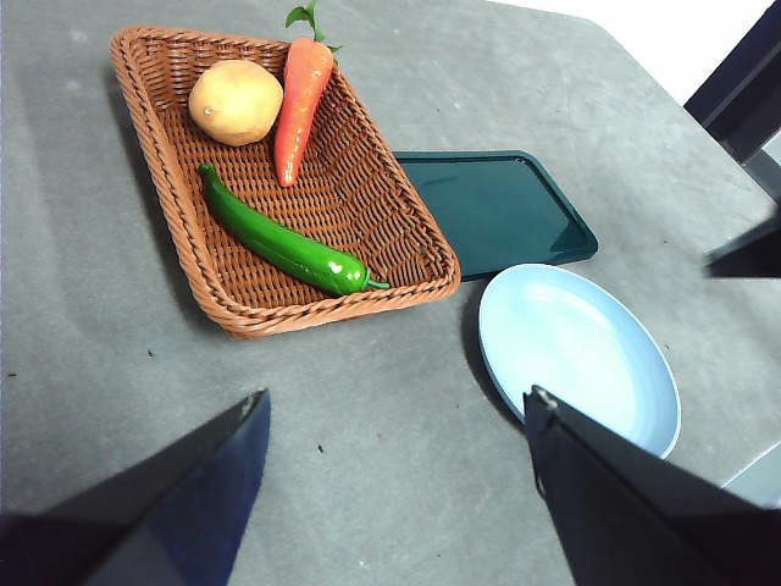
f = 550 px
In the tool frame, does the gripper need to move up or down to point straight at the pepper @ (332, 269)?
down

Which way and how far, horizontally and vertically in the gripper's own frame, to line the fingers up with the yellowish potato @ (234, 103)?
left 127 mm, then up 59 mm

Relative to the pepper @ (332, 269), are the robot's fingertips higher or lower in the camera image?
lower

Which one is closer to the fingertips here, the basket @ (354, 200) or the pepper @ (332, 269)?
the pepper

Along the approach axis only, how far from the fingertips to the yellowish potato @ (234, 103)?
337 mm

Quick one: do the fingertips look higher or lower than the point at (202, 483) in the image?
higher

